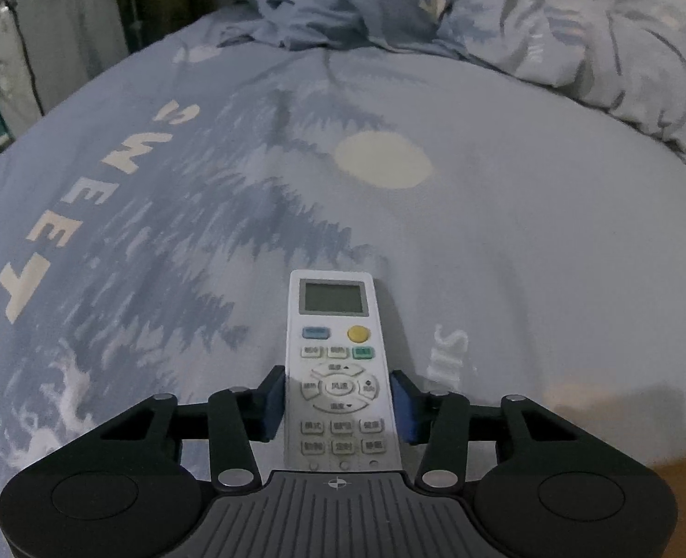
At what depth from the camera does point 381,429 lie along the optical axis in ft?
0.396

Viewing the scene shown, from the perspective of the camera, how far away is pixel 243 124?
303 millimetres

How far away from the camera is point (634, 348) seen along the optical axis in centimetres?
18.6

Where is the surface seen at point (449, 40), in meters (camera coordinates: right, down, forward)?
(0.183, -0.413, 0.477)

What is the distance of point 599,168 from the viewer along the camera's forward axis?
320 millimetres

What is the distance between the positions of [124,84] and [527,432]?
0.607 metres

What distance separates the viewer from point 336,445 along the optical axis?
11.5 cm

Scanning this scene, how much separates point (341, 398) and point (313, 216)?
0.456 ft

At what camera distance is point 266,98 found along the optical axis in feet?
1.101

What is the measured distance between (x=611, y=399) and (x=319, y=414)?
189 mm

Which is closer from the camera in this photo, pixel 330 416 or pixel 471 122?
pixel 330 416

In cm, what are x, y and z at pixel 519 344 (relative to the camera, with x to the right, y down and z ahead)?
(10.6, 3.8, 18.6)

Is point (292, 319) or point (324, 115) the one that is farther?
point (324, 115)

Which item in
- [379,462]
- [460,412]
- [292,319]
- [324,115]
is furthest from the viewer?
[324,115]

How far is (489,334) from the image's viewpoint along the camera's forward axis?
18.8 centimetres

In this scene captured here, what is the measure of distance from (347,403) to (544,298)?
0.525 ft

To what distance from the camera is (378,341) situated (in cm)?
15.3

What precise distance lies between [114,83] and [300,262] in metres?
0.499

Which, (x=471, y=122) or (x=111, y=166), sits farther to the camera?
(x=471, y=122)

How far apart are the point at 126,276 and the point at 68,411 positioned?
0.320ft

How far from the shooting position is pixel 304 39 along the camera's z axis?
1.419 ft

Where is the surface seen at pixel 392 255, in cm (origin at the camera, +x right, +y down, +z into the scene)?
(3.2, -1.5, 21.8)

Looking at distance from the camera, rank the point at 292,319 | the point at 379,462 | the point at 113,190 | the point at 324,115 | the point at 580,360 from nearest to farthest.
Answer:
the point at 379,462, the point at 292,319, the point at 580,360, the point at 113,190, the point at 324,115
